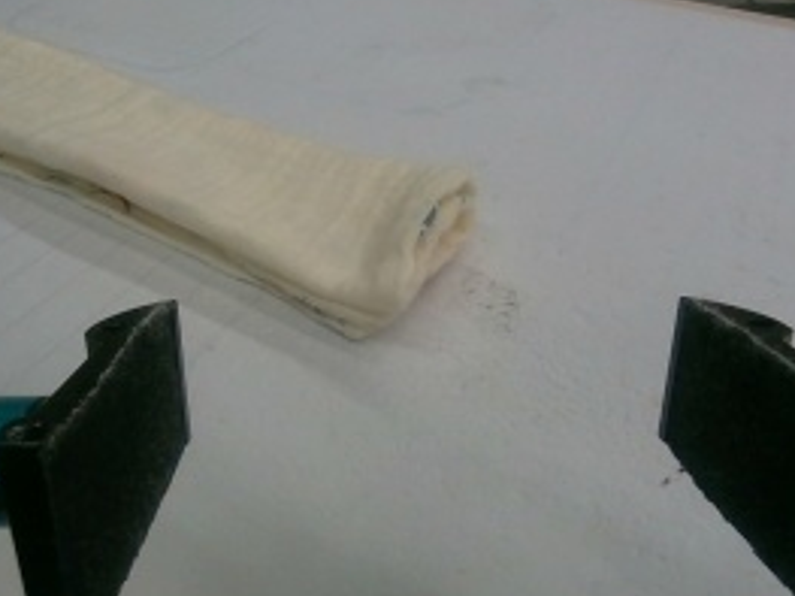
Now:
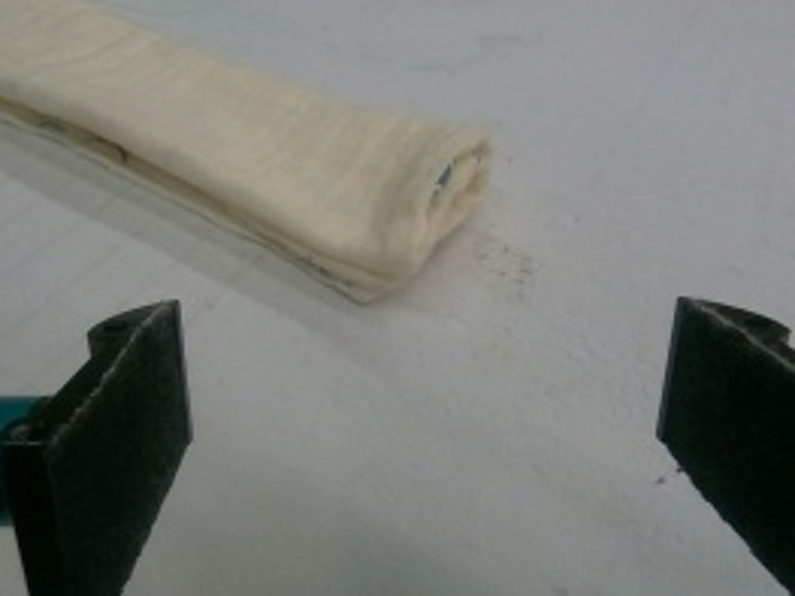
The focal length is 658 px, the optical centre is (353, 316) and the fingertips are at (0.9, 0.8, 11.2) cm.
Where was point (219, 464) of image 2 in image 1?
[217, 496]
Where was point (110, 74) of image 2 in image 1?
[113, 129]
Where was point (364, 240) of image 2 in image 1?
[356, 280]
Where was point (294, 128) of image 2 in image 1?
[288, 175]
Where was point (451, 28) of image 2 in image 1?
[438, 73]
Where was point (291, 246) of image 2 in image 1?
[287, 288]
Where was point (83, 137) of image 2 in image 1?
[87, 189]
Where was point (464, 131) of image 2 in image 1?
[448, 173]
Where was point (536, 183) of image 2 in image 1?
[521, 219]
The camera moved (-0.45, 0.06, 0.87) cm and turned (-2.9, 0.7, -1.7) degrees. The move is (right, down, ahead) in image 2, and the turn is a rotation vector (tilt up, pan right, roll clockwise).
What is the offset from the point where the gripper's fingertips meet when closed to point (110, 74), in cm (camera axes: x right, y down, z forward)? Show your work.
Same point in image 1: (113, 129)
Lens distortion: small
With the camera's turn undone = (113, 129) rotated by (2.9, -0.7, 1.7) degrees = (106, 84)
Shift in y = 84 - 74 = 10 px
Pixels from centre = 84 - 316 = -232 px
Depth = (focal length · move down - pixels from centre · move ahead) / shift = (658 · 0.06 - (-232) · 0.87) / 10 = (39.48 - (-201.84)) / 10 = 241.32 / 10 = 24.1 cm
Right of the camera = (x - centre x) · depth / focal length = (110 - 353) · 24.1 / 658 = -8.9 cm
Down from the camera = (y - centre y) · depth / focal length = (74 - 316) · 24.1 / 658 = -8.9 cm
Offset = (right, down, depth) - fingertips = (-8.9, -8.9, 24.1) - (0.9, 0.8, 11.2) = (-9.8, -9.7, 12.9) cm
If I closed now, would that point be between the fingertips? no
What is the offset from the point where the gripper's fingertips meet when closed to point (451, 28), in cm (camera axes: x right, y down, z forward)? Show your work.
Same point in image 1: (438, 73)
Lens distortion: small
With the camera's turn undone = (438, 73) rotated by (2.9, -0.7, 1.7) degrees = (439, 37)
Shift in x = 439 - 451 = -12 px
Pixels from centre = 439 - 353 = 86 px
Depth = (focal length · move right - pixels from centre · move ahead) / shift = (658 · (-0.45) - 86 · 0.87) / (-12) = (-296.1 - 74.82) / (-12) = -370.92 / (-12) = 30.9 cm
Right of the camera = (x - centre x) · depth / focal length = (451 - 353) · 30.9 / 658 = 4.6 cm
Down from the camera = (y - centre y) · depth / focal length = (28 - 316) · 30.9 / 658 = -13.5 cm
Offset = (right, down, depth) - fingertips = (4.6, -13.5, 30.9) - (0.9, 0.8, 11.2) = (3.7, -14.3, 19.7) cm
If I closed now, would that point be between the fingertips? no
